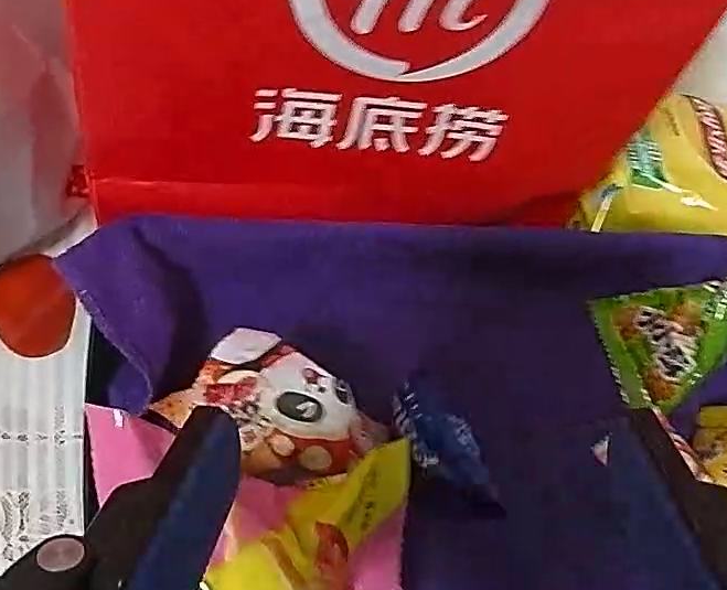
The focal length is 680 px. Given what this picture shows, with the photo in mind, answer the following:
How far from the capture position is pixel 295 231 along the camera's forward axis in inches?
11.09

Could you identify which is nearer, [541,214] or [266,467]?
[266,467]

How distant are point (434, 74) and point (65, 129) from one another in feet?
0.556

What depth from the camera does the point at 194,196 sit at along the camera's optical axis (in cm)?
26.9

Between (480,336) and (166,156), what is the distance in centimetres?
16.1

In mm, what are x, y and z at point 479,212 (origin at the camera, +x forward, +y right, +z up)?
(297, 51, 37)

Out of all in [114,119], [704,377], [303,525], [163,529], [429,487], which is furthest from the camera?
[704,377]

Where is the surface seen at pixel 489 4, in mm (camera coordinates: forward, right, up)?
(204, 40, 94)

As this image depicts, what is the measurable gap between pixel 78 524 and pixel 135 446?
86 millimetres

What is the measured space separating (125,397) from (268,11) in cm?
14.2

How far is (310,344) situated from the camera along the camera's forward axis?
11.41 inches

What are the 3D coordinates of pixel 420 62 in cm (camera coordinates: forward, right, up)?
(22.3, 1.9, 8.0)

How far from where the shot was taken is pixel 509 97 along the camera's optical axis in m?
0.241

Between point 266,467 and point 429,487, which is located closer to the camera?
point 266,467

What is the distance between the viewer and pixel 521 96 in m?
0.241

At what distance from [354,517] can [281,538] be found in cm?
2.8

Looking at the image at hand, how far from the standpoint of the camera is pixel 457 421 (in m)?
0.271

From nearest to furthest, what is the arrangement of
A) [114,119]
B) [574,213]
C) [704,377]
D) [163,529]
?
[163,529] < [114,119] < [704,377] < [574,213]

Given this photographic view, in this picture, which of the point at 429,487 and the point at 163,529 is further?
the point at 429,487

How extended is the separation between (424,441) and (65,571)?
20.4 centimetres

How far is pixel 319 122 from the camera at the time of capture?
244mm

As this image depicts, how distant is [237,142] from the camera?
0.248 metres

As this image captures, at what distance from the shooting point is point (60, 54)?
11.14 inches
